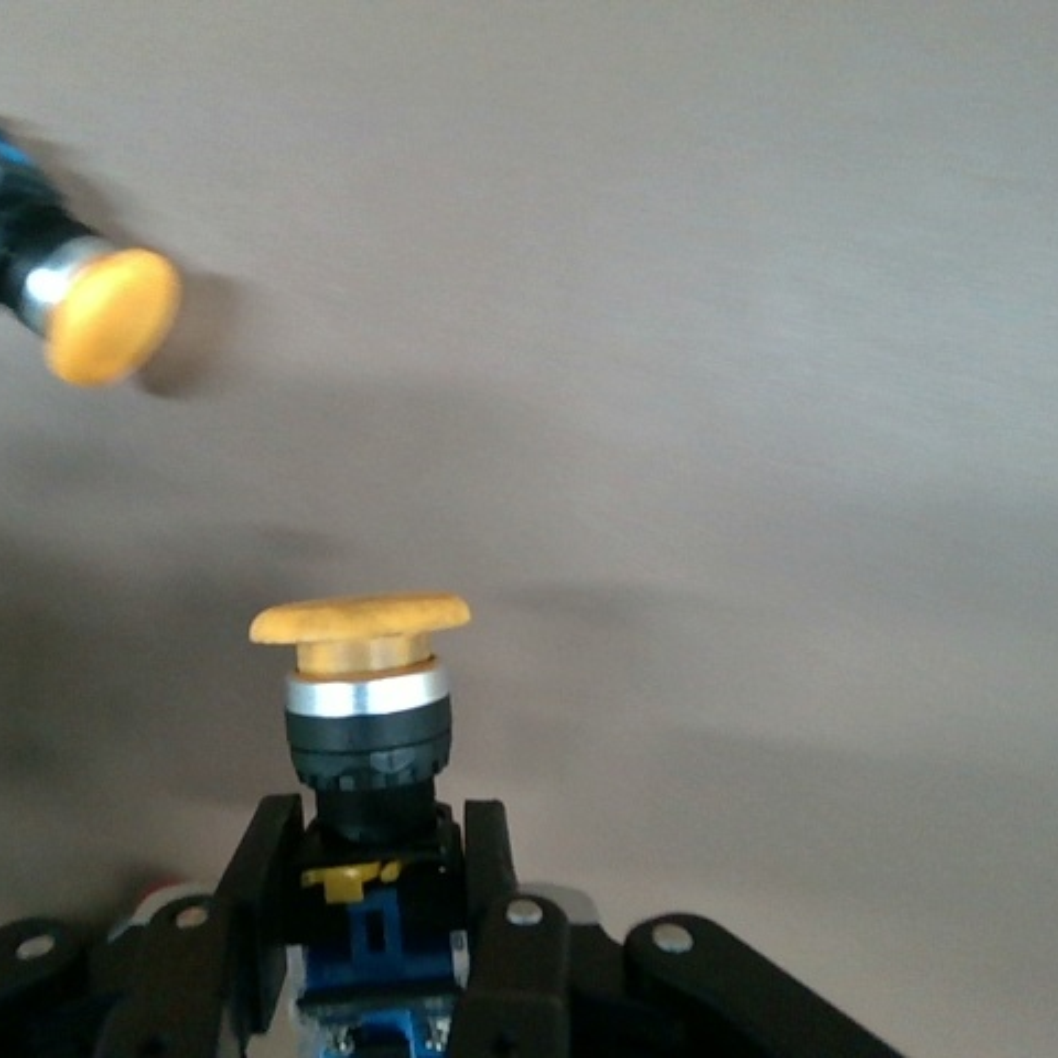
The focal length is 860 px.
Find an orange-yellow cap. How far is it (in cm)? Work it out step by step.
Pixel: (115, 314)
Opposite edges: (67, 380), (158, 255)
Size in pixels = √((158 − 67)² + (380 − 255)²) = 155 px
Physical size ≈ 3.6 cm
Depth = focal length × physical size ÷ size in pixels = 860 × 3.6 ÷ 155 = 20.0 cm
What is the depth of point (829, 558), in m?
0.218
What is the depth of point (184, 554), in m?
0.234
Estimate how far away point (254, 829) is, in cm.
14.6
